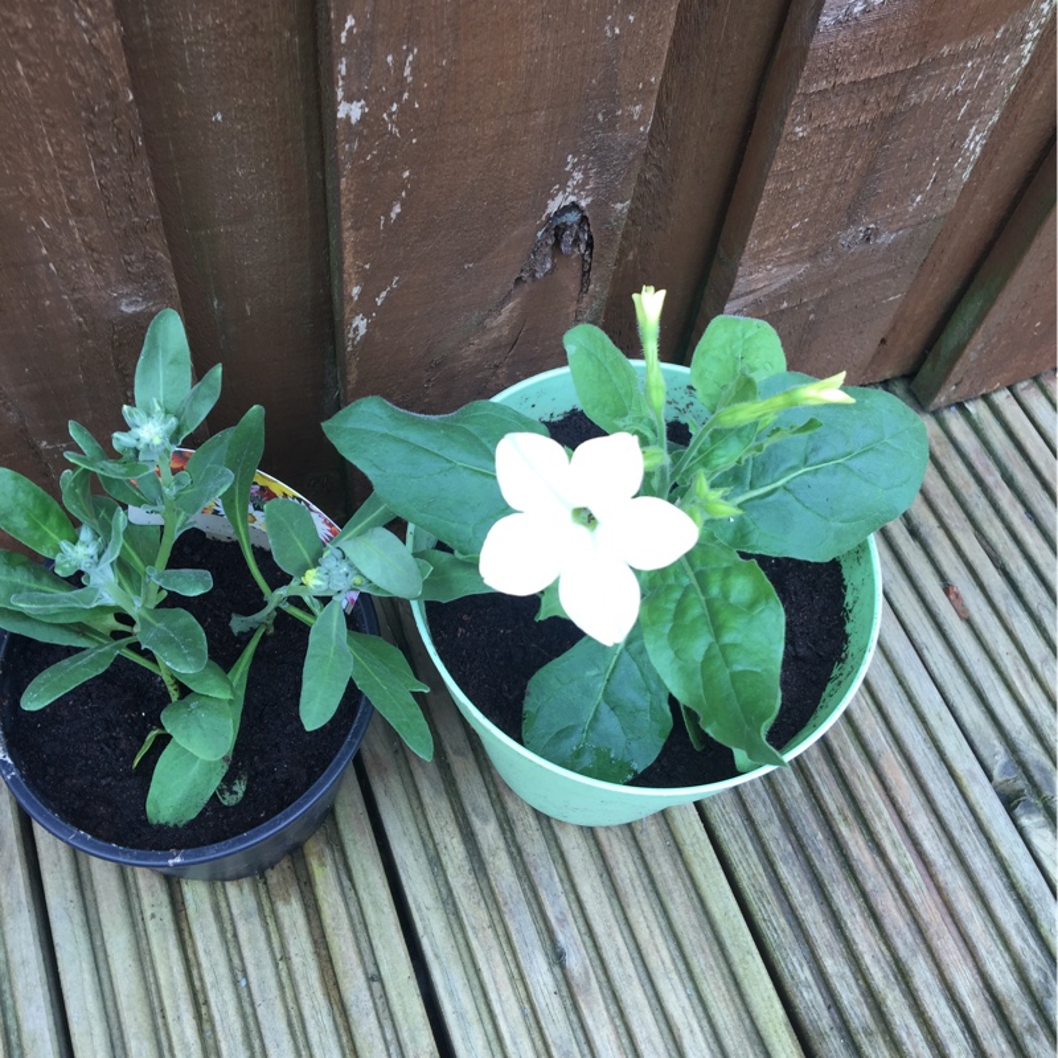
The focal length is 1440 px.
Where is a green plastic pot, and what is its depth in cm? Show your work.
Pixel: (627, 798)
Opposite edges: (524, 798), (869, 540)
Span in pixels = sqrt((869 - 524)**2 + (798 - 540)**2) = 431 px
Actual span ~ 20.1 cm
Distance from the camera = focal length * actual span / span in pixels = 1440 * 20.1 / 431 = 67.2 cm
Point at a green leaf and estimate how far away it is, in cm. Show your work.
Pixel: (718, 643)
Opposite edges: (689, 553), (758, 762)
Span in pixels = sqrt((758 - 689)**2 + (762 - 553)**2) = 220 px
Actual span ~ 8.5 cm
Distance from the camera = focal length * actual span / span in pixels = 1440 * 8.5 / 220 = 55.6 cm
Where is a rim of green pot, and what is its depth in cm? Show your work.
Pixel: (661, 792)
Opposite edges: (407, 538), (836, 717)
Span in pixels = sqrt((836 - 407)**2 + (717 - 538)**2) = 465 px
Actual span ~ 20.4 cm
Distance from the camera = focal length * actual span / span in pixels = 1440 * 20.4 / 465 = 63.2 cm
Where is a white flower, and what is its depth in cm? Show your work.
Pixel: (579, 529)
Opposite edges: (497, 445), (638, 587)
Span in pixels = sqrt((638 - 497)**2 + (587 - 445)**2) = 200 px
Actual span ~ 7.0 cm
Distance from the camera = focal length * actual span / span in pixels = 1440 * 7.0 / 200 = 50.4 cm
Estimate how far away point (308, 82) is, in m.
0.565
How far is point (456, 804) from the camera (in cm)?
75.6
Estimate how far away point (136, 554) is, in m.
0.606
